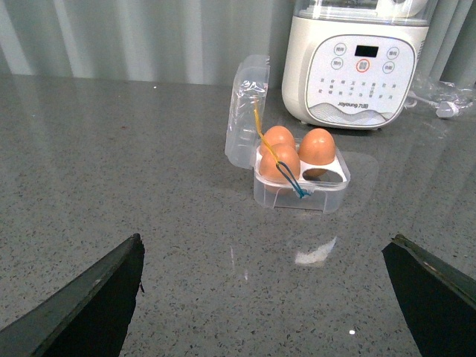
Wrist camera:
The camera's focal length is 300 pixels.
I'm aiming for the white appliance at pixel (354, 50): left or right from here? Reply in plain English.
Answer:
Should be right.
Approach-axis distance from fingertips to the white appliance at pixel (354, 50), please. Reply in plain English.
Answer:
14.9 inches in the pointing direction.
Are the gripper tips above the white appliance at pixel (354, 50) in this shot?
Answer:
No.
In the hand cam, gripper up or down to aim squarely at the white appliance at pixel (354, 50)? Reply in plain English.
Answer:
Up, as the camera sees it.
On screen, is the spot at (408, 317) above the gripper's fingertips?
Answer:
No.
